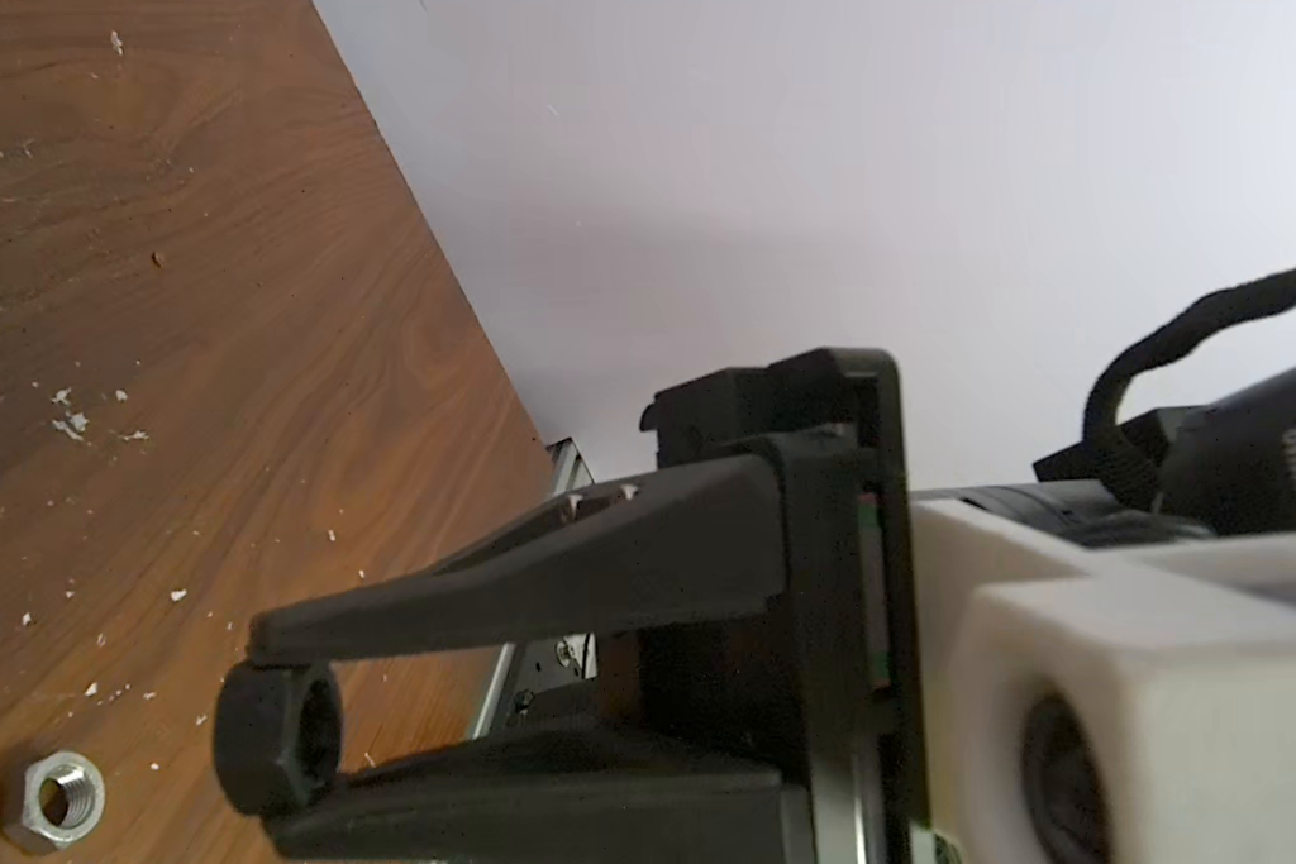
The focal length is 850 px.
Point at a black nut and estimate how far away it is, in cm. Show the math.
Location: (282, 715)
Endpoints: (214, 740), (342, 740)
Apparent size = 342 - 214 = 128 px
True size ≈ 1.8 cm
Distance = focal length * true size / apparent size = 850 * 1.8 / 128 = 12.0 cm
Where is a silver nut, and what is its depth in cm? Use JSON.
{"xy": [55, 805], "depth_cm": 24.7}
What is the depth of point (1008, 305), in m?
0.588
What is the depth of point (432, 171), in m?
0.618
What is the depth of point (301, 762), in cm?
12.3
